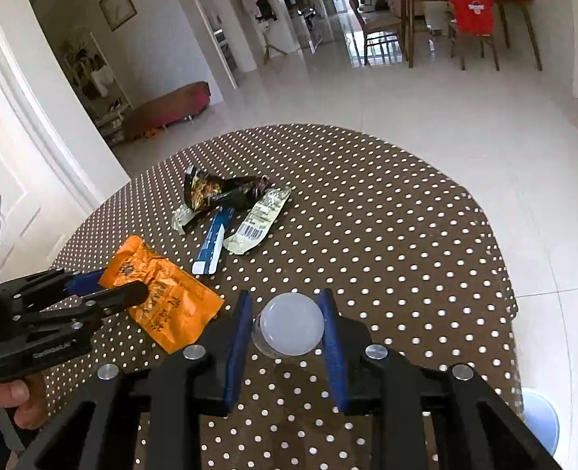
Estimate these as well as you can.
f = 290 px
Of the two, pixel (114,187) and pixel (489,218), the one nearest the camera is pixel (489,218).
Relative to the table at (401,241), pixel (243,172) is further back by 131mm.
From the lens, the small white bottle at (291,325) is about 110mm away.
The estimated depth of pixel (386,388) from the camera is 66mm.
